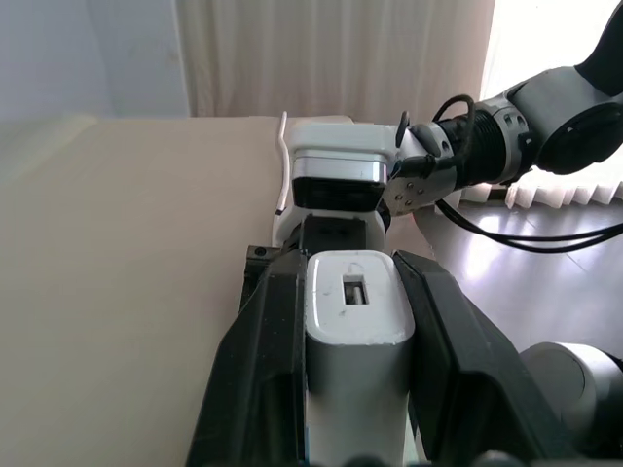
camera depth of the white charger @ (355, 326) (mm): 75
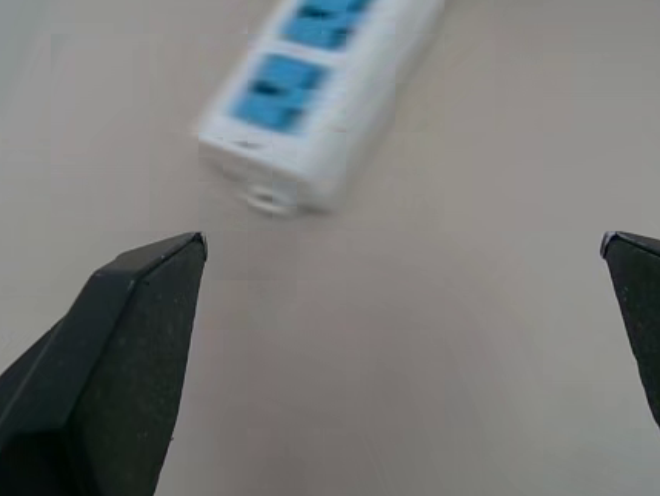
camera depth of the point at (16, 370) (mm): 65
